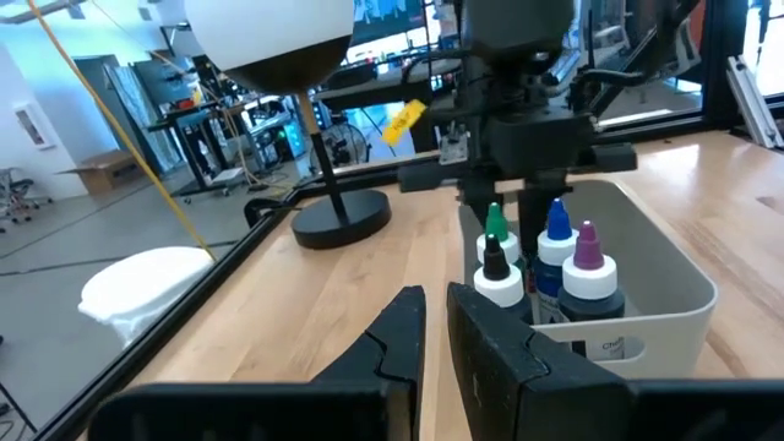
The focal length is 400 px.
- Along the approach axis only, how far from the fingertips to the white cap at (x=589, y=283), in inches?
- Approx. 3.8 in.
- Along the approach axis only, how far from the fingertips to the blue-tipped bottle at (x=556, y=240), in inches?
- Approx. 5.6 in.
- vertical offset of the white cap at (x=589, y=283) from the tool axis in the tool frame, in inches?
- Down by 1.9 in.
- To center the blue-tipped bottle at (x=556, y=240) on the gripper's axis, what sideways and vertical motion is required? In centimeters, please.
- Right by 9.4 cm, down by 4.2 cm.
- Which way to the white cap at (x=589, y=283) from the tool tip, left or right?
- Right.
